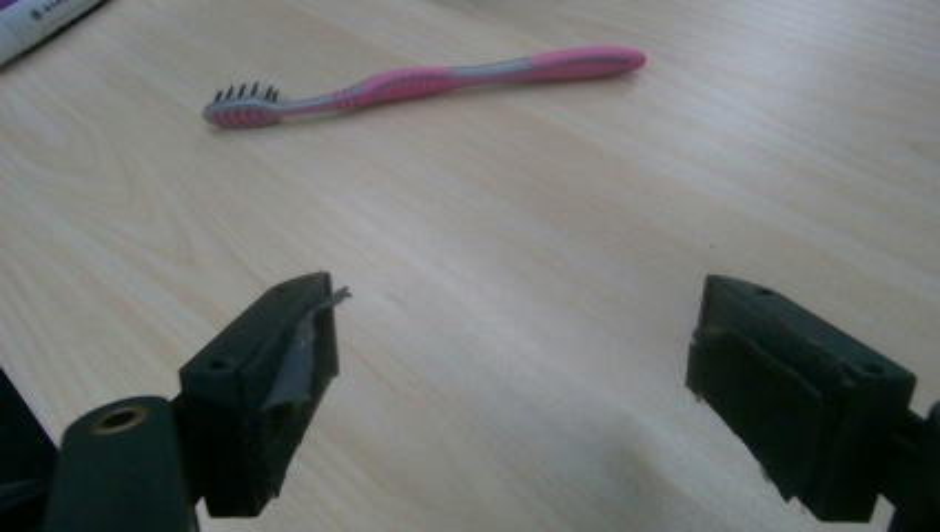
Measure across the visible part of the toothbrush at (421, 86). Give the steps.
Actual span ≈ 18.5 cm
Opposite edges: (202, 111), (643, 62)
Apparent span = √((643 - 202)² + (111 - 62)²) = 444 px
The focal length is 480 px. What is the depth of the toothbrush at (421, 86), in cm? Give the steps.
Distance = focal length × actual span / apparent span = 480 × 18.5 / 444 = 20.0 cm
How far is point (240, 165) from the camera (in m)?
0.20
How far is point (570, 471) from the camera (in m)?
0.13
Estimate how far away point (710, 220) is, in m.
0.16
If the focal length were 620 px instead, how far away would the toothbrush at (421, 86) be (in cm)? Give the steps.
Distance = focal length × actual span / apparent span = 620 × 18.5 / 444 = 25.8 cm
